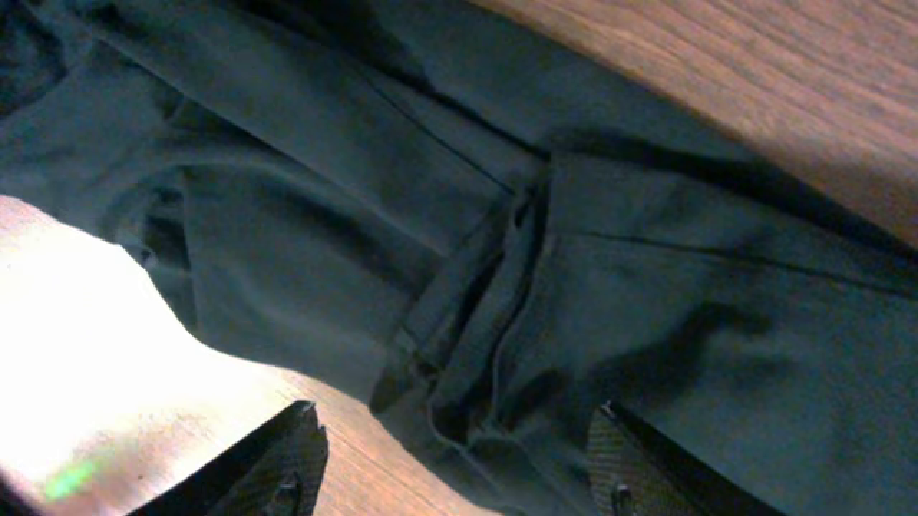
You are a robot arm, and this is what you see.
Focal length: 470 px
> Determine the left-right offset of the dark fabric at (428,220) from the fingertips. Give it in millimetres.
Close to 12 millimetres to the left.
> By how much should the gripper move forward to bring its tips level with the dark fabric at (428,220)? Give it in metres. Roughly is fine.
Roughly 0.12 metres.
